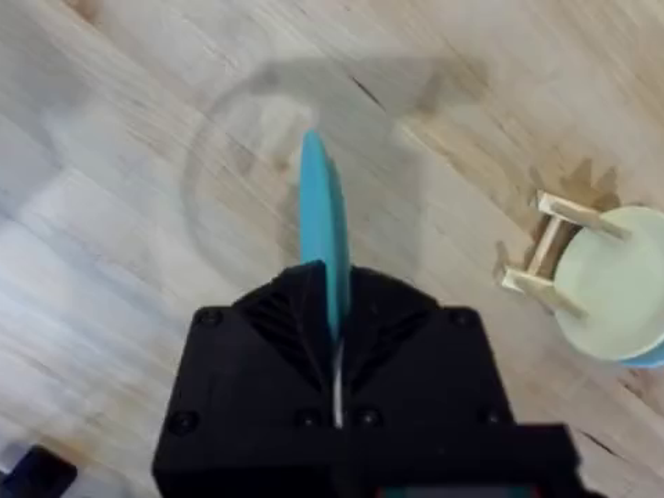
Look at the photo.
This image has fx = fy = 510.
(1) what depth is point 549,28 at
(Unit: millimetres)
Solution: 376 mm
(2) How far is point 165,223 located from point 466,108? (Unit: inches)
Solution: 10 in
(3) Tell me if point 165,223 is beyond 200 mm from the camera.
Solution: yes
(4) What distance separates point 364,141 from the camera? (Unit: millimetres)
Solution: 389 mm
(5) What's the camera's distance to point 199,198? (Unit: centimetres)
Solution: 39 cm
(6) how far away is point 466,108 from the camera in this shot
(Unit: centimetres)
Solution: 39 cm
